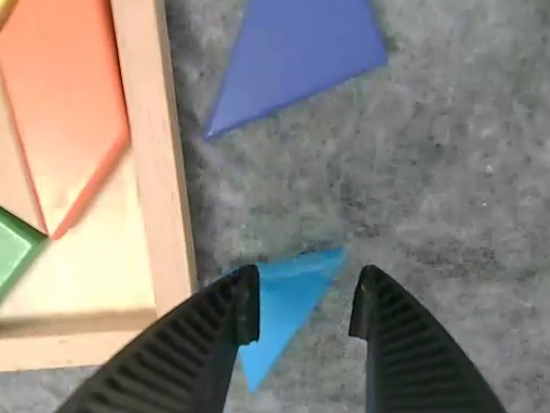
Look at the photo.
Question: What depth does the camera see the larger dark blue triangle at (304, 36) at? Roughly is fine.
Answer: 0.11 meters

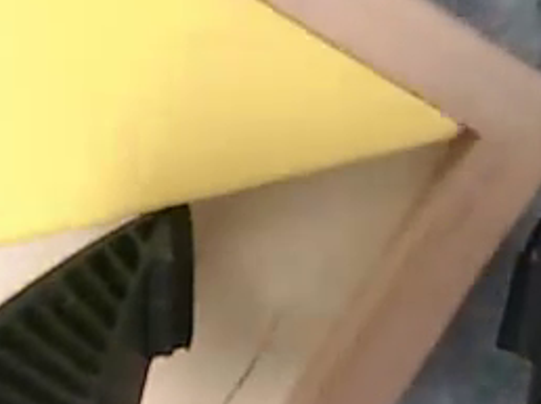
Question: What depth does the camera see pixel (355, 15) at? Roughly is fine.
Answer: 0.11 meters

